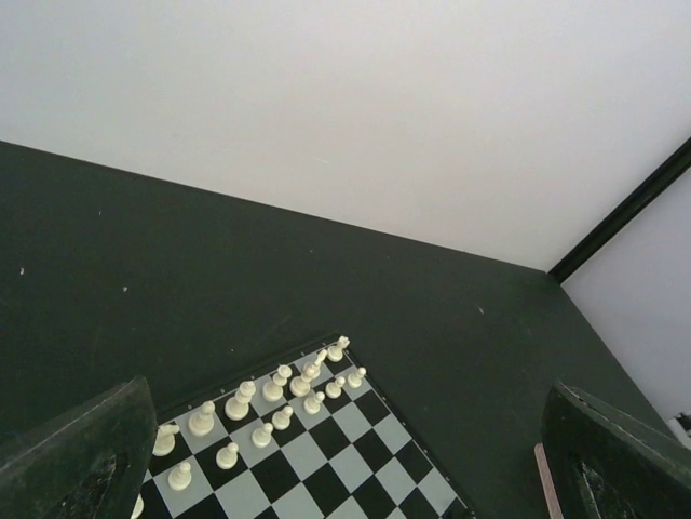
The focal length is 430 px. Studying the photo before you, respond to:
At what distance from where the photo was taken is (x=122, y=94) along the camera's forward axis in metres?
0.491

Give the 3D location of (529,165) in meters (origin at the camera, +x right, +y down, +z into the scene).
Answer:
(0.312, -0.166, 0.721)

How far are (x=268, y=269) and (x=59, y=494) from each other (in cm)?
46.2

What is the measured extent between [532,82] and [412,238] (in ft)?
1.025

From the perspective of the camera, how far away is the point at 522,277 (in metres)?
0.847

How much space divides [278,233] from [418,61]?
0.958 ft

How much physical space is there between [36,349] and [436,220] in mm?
608

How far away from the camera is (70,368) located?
0.336 m

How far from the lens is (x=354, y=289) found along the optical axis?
1.885ft

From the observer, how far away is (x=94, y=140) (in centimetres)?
51.9

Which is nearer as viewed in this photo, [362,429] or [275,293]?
[362,429]

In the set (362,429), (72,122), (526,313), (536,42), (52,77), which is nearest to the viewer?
(362,429)

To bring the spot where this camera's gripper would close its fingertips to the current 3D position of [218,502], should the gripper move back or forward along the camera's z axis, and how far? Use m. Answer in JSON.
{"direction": "forward", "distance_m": 0.208}

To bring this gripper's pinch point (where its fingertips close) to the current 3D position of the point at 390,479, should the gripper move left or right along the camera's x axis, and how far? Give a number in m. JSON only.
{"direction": "right", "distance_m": 0.038}

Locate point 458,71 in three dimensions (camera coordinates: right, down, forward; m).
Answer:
(0.151, -0.258, 0.569)

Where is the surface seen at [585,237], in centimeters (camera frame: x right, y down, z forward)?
(51.1, -5.5, 89.9)

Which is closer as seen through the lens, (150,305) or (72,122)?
(150,305)

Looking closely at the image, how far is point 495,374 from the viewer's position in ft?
1.904

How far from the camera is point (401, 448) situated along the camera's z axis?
408 millimetres

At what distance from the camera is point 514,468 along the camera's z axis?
0.476 meters

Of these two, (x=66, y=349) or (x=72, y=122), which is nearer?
(x=66, y=349)

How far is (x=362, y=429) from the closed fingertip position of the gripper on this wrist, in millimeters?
332

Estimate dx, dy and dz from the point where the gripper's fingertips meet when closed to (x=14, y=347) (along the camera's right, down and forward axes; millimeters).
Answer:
(-261, 33, 232)

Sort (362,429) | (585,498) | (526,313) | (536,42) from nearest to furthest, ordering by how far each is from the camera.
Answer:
1. (585,498)
2. (362,429)
3. (536,42)
4. (526,313)

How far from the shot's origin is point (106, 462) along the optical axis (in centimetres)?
7.8

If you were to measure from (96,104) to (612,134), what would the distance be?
2.556ft

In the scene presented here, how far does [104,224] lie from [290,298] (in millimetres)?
221
